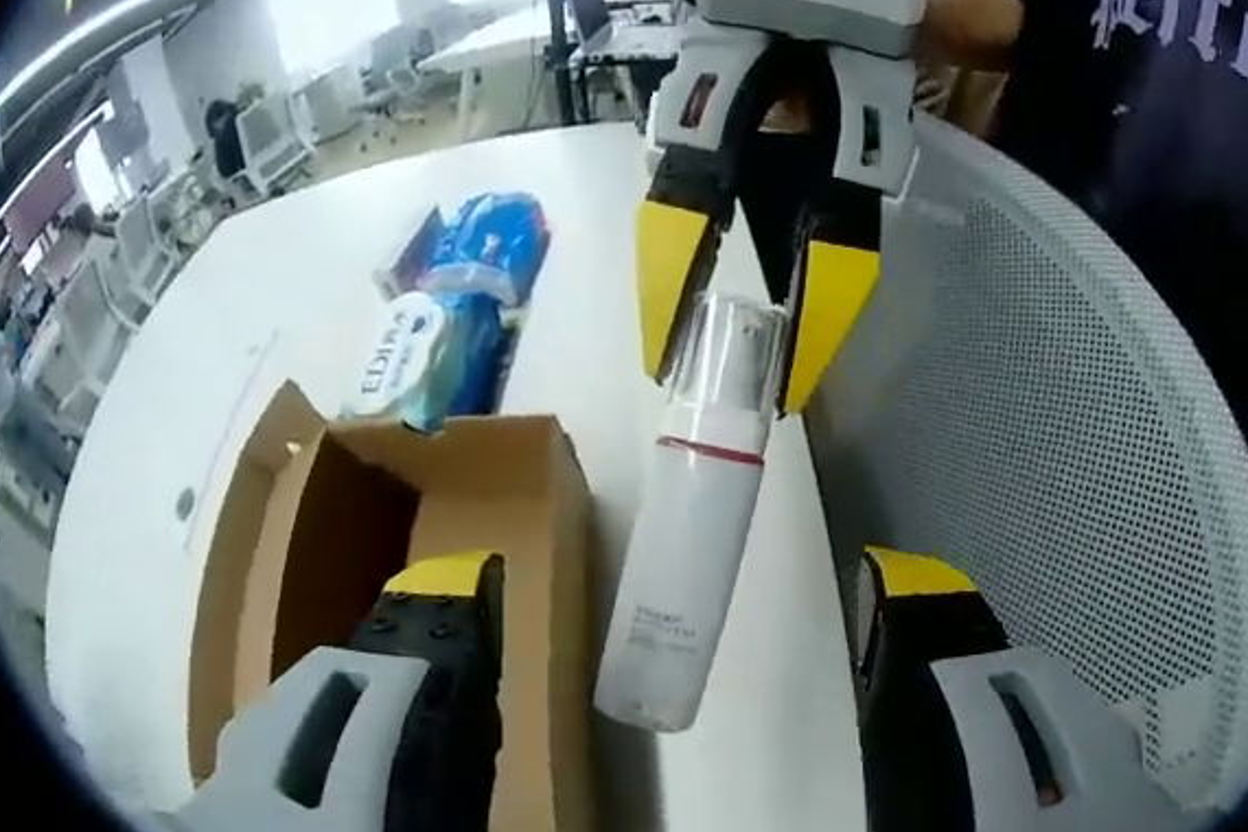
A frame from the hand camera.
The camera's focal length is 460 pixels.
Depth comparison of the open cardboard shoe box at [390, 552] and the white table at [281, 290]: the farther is the white table.
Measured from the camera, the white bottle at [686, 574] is 9.8 centimeters away.
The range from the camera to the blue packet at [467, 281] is 35.4 centimeters.
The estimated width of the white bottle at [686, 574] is 2.7 centimeters.
